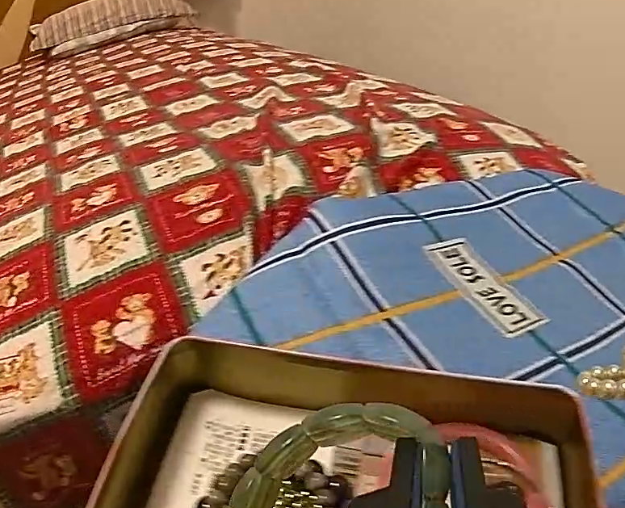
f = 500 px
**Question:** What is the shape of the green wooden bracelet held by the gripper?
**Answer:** The green bracelet is not wooden but appears to be made of smooth, translucent, stone-like segments, and it is curved.

**Question:** From where this photo was taken, how far away is the spot at pixel (471, 504) in inches? Roughly is fine.
**Answer:** 3 inches

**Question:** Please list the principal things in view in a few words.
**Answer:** Bed, pillows, patterned bedspread, blue cloth, tin, bracelets, pearl-like beads, gripper.

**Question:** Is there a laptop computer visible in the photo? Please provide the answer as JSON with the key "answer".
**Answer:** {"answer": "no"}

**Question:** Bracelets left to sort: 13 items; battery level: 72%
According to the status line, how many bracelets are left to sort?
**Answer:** There are 13 bracelets left to sort.

**Question:** how much further is the bed at (23, 221) than the open metal tin at (168, 415) from the cam
In inches, please. Roughly is fine.
**Answer:** 9 inches

